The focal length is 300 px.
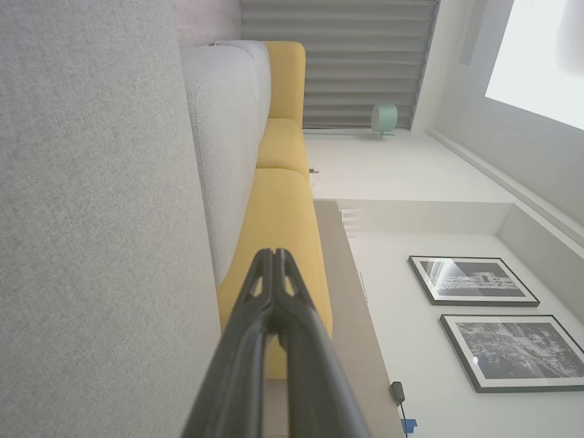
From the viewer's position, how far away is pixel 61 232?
0.528 ft

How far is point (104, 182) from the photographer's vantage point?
19.9 centimetres

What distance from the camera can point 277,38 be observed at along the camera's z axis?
10.660 feet

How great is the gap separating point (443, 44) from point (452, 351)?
325.5 centimetres

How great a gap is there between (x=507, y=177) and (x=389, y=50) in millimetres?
1857

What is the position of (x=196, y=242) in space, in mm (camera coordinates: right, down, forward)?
(-135, 33, 409)

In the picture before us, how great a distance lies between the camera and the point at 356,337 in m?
1.154

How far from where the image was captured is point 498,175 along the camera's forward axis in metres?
2.562

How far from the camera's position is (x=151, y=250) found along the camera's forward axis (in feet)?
0.883

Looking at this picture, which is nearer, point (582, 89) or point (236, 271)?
point (236, 271)

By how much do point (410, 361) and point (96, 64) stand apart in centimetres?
155.0

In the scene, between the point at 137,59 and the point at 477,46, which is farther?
the point at 477,46

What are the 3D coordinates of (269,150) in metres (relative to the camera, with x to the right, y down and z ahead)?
(-0.148, -0.442, 1.949)

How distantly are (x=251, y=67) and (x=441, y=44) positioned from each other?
2965 mm

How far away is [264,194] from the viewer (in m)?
1.452

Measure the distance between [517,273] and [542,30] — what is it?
5.973 feet

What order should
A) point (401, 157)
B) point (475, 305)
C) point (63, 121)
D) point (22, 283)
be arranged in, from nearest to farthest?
point (22, 283) < point (63, 121) < point (475, 305) < point (401, 157)

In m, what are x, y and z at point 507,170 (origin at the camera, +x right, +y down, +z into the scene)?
(1.772, -0.403, 2.561)

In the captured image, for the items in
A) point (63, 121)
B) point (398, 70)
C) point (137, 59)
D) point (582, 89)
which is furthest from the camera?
point (398, 70)

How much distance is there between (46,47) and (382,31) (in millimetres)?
3790

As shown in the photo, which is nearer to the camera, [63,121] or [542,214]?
[63,121]

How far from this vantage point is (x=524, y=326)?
5.068 feet

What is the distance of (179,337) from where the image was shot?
340 millimetres
